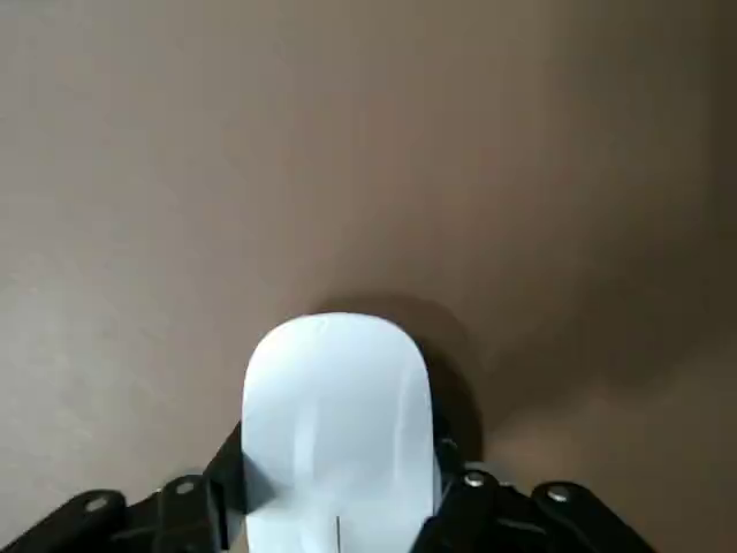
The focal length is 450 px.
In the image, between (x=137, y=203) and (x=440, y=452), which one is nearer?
(x=440, y=452)

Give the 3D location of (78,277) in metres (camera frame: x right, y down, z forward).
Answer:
(-0.099, 0.000, 0.151)

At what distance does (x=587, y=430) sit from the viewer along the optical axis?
0.158 m

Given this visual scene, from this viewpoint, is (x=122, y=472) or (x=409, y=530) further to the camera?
(x=122, y=472)

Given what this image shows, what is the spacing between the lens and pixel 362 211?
0.147 metres

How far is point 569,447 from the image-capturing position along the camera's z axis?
6.24 inches

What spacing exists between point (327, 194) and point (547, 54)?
0.083 meters

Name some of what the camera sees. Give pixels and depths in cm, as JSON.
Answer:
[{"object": "mouse", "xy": [333, 403], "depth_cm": 13.7}]

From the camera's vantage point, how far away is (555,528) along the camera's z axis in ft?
0.312

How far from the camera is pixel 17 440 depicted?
0.159 metres

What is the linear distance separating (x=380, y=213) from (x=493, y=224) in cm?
3.8

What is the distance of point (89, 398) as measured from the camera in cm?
15.7

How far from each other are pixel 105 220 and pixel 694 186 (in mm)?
196

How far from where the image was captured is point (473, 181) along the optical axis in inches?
5.74

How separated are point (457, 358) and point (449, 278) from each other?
1.12 inches

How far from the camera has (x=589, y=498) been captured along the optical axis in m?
0.098

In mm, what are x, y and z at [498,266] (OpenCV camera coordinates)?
(43, -4, 150)
